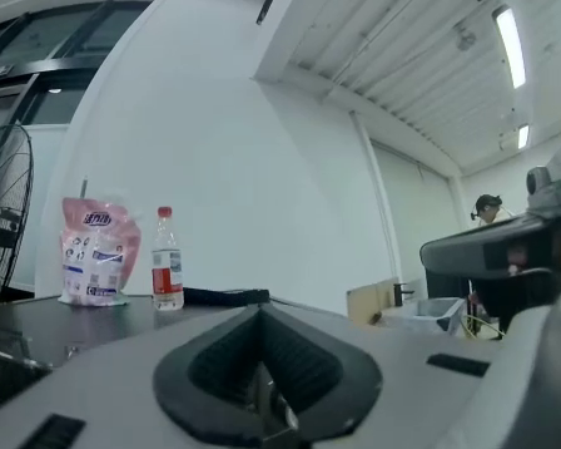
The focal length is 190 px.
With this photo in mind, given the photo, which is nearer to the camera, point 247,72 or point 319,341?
point 319,341

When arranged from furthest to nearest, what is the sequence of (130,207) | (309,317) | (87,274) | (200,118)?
1. (200,118)
2. (130,207)
3. (87,274)
4. (309,317)

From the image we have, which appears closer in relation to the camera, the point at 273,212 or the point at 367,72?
the point at 273,212

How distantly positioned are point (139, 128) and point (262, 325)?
1.161 m

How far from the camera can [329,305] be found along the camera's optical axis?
1.131 m

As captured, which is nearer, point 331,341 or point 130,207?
point 331,341

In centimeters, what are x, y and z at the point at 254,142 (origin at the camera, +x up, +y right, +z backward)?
(51.5, -15.4, -110.8)

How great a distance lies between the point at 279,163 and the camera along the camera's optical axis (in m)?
1.163

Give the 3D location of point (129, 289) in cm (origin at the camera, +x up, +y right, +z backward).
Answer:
(-29.9, -64.9, -65.9)

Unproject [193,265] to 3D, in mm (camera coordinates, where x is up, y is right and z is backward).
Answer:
(-196, -400, -815)

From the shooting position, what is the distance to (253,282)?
36.92 inches

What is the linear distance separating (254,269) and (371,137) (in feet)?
7.082

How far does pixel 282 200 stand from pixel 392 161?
79.33 inches

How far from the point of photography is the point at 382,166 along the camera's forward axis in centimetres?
211.3

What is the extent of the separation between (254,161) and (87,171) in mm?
921

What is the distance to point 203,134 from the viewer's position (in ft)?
3.126

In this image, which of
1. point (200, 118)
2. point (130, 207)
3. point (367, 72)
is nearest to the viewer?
point (130, 207)

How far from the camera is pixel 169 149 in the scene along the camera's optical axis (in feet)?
2.776

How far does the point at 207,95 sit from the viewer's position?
3.322 ft

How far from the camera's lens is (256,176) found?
1062 mm

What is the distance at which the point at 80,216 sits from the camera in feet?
0.968

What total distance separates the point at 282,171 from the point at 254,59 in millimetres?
1023

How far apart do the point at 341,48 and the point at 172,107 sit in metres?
1.500
